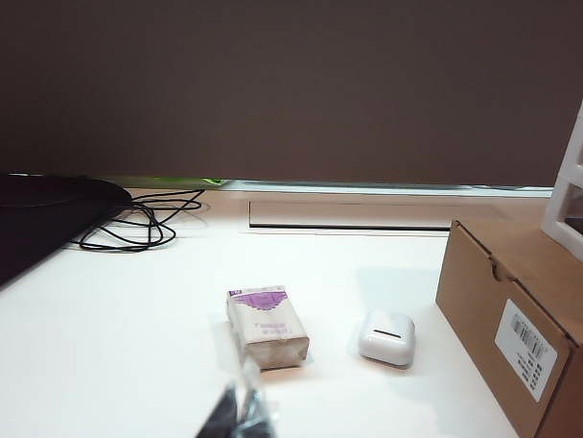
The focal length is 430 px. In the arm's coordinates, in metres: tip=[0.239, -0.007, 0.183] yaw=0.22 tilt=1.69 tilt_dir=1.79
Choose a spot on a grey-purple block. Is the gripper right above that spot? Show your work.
Grey-purple block: pixel (266, 325)
Going straight down, the gripper lands: below the picture
Offset right in the picture ≈ -0.004 m
Offset up in the picture ≈ 0.222 m
Picture right, in the arm's axes = (cos(yaw), sin(yaw)) = (cos(0.22), sin(0.22)) = (0.976, 0.218)
Picture up, in the arm's axes = (-sin(yaw), cos(yaw)) = (-0.218, 0.976)
Move = offset right × picture right + offset up × picture up = -0.004 × (0.976, 0.218) + 0.222 × (-0.218, 0.976) = (-0.052, 0.216) m
Target = tip + move = (0.239, -0.007) + (-0.052, 0.216) = (0.187, 0.209) m
Distance to move = √((-0.052)² + 0.216²) = 0.222 m
Lined up (within 0.02 m)? 0.222 ≥ 0.02, so no
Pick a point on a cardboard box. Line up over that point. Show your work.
Cardboard box: pixel (506, 327)
Going straight down, the gripper lands: below the picture
Offset right in the picture ≈ 0.173 m
Offset up in the picture ≈ 0.198 m
Picture right, in the arm's axes = (cos(yaw), sin(yaw)) = (cos(0.22), sin(0.22)) = (0.976, 0.218)
Picture up, in the arm's axes = (-sin(yaw), cos(yaw)) = (-0.218, 0.976)
Move = offset right × picture right + offset up × picture up = 0.173 × (0.976, 0.218) + 0.198 × (-0.218, 0.976) = (0.126, 0.231) m
Target = tip + move = (0.239, -0.007) + (0.126, 0.231) = (0.365, 0.224) m
Distance to move = √(0.126² + 0.231²) = 0.263 m
Lined up before the move (within 0.02 m)? 0.263 ≥ 0.02, so no
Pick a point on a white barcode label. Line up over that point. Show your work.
White barcode label: pixel (525, 351)
Going straight down, the gripper lands: below the picture
Offset right in the picture ≈ 0.175 m
Offset up in the picture ≈ 0.173 m
Picture right, in the arm's axes = (cos(yaw), sin(yaw)) = (cos(0.22), sin(0.22)) = (0.976, 0.218)
Picture up, in the arm's axes = (-sin(yaw), cos(yaw)) = (-0.218, 0.976)
Move = offset right × picture right + offset up × picture up = 0.175 × (0.976, 0.218) + 0.173 × (-0.218, 0.976) = (0.133, 0.207) m
Target = tip + move = (0.239, -0.007) + (0.133, 0.207) = (0.372, 0.200) m
Distance to move = √(0.133² + 0.207²) = 0.246 m
Lined up before the move (within 0.02 m)? 0.246 ≥ 0.02, so no
